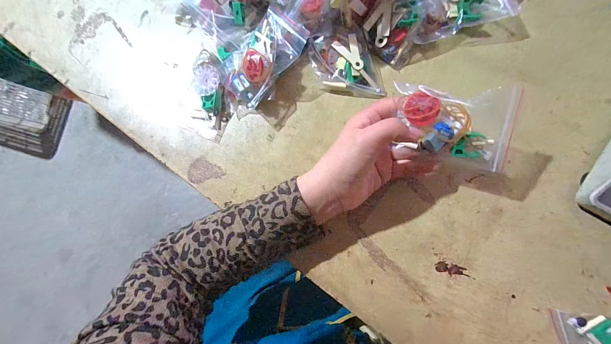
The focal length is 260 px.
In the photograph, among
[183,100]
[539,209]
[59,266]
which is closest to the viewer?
[539,209]

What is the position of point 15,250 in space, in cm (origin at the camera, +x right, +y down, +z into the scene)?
(-135.1, 36.5, 120.0)

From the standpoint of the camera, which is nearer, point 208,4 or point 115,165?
point 208,4

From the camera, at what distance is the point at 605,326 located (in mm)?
261

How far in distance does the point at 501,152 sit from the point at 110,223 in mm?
1415

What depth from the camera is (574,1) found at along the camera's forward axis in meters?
0.30

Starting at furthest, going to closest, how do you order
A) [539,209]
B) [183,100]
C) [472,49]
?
[183,100]
[472,49]
[539,209]

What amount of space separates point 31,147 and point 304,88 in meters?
1.62

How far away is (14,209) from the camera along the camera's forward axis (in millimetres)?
1200

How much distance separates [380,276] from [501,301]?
5.20 inches

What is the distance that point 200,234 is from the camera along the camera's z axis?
0.28 m

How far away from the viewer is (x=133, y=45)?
1.290ft

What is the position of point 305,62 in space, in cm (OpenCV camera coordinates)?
(0.0, -14.6, 34.4)

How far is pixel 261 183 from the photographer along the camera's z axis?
34.0 centimetres

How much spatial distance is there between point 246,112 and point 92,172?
4.116 feet

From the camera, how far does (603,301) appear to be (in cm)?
27.1

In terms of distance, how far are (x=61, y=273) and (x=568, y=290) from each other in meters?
1.71

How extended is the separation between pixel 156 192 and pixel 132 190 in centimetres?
12.9

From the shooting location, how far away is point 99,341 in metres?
0.20

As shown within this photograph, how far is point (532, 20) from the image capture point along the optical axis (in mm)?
309

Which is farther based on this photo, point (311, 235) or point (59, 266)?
point (59, 266)

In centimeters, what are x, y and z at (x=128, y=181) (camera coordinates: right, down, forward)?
(-81.5, 4.5, 118.6)
